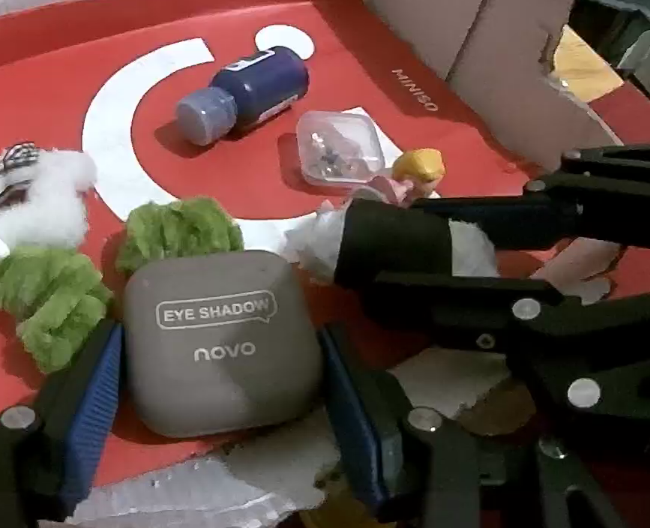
Q1. Let me know the depth of the point at (x=196, y=51). (in millimeters)
A1. roughly 193 millimeters

Q2. Could you check which is nearer to the camera, the point at (x=483, y=244) or the point at (x=90, y=419)?
A2. the point at (x=90, y=419)

Q3. Give the depth of the point at (x=353, y=231) relative to the camera. (in millimeters)
A3. roughly 125 millimeters

Q4. From where this photo was taken, how far away is the point at (x=451, y=367)? (in millimeters)
A4. roughly 119 millimeters

Q5. need distance the point at (x=322, y=232) to the point at (x=196, y=51)
(in millimeters)
A5. roughly 127 millimeters

Q6. How far from the camera would you say the point at (x=322, y=232) is? (in millimeters)
A6. roughly 126 millimeters

Q7. If you measured straight from the point at (x=483, y=244) to the point at (x=18, y=358) with a ruler, what would you get? (in millimeters)
A7. roughly 139 millimeters

